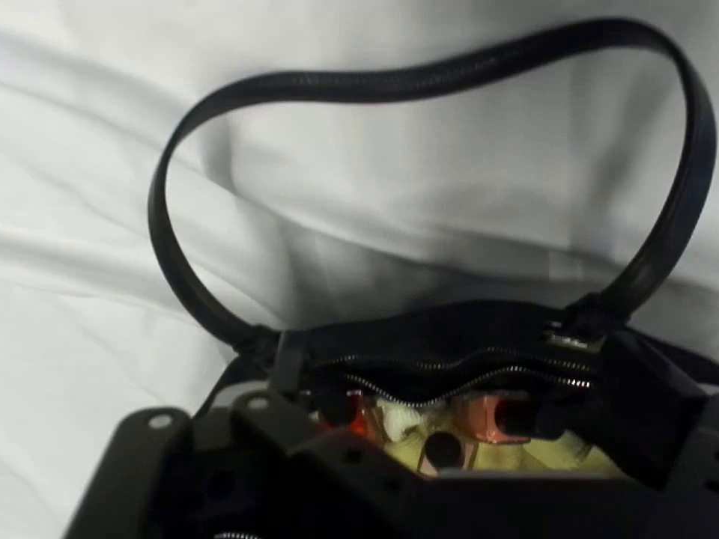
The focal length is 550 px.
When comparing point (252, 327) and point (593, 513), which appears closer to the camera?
point (593, 513)

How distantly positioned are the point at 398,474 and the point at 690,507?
0.042m

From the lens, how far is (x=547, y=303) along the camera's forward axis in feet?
0.970

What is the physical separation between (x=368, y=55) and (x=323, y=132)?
0.043 m

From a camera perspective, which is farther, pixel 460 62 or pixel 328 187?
pixel 328 187

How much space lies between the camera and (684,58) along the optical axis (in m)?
0.195

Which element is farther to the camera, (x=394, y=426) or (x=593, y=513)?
(x=394, y=426)

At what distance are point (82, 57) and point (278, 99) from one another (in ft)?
0.334

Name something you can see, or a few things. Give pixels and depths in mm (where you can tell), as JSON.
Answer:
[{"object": "red bottle", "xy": [362, 418]}, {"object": "peach bottle", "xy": [484, 418], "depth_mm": 284}]

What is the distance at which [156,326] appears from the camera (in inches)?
14.22

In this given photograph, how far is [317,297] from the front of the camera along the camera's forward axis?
324 mm

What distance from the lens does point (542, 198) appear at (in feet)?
0.875

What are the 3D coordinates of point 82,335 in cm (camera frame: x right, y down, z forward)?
(-19.3, 4.6, 38.0)

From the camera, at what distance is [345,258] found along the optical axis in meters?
0.307

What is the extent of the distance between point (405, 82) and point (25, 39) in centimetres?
19.0

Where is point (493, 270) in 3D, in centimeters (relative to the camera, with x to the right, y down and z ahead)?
(7.1, 0.1, 29.1)

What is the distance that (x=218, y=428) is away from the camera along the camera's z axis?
0.114 m

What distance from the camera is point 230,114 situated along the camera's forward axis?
27.4cm
